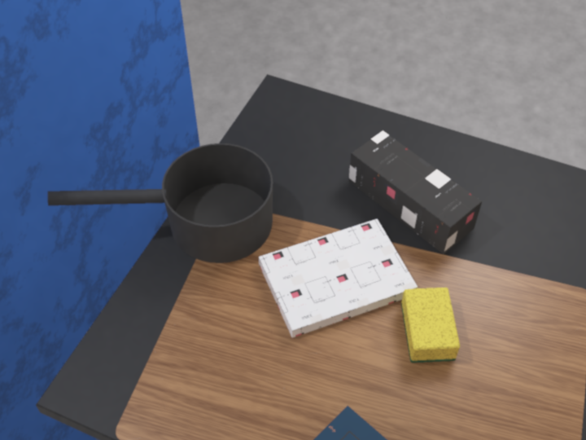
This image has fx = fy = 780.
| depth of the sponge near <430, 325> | 109.9 centimeters. |
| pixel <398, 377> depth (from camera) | 109.3 centimeters. |
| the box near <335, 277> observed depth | 117.2 centimeters. |
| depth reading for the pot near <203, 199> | 129.1 centimeters. |
